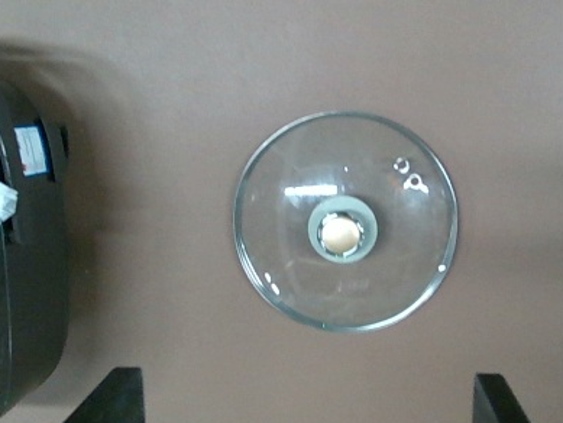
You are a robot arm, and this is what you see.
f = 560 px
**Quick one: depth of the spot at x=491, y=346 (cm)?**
It's about 59.8 cm away.

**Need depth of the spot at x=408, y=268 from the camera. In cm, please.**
About 59.7 cm from the camera.

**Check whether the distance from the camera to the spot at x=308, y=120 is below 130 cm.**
yes

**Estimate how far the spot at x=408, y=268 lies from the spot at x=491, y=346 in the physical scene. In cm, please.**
They're about 12.7 cm apart.

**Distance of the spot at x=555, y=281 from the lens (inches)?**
Estimated at 22.6 in.

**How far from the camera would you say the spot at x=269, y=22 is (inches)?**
The camera is 22.8 in from the spot at x=269, y=22.

